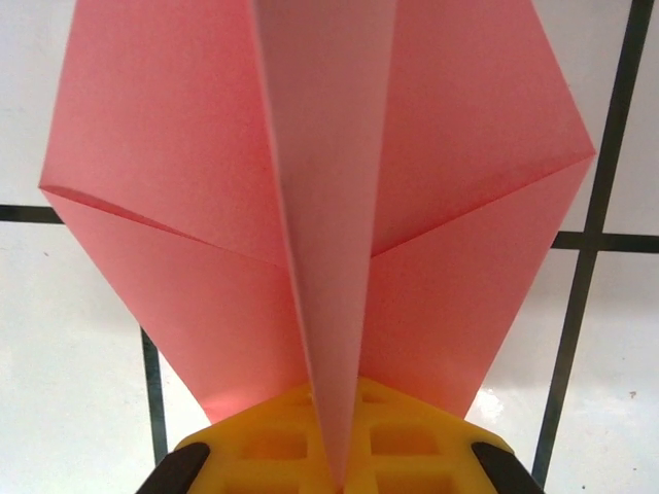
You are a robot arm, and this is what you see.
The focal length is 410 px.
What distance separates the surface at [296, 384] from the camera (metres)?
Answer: 0.089 m
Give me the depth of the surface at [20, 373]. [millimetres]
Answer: 105 mm
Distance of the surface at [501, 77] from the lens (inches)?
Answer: 2.8 in
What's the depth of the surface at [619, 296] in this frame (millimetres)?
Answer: 89 mm
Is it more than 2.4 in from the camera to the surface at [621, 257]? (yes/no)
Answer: yes
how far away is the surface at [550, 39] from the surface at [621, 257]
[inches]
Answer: 1.9 in
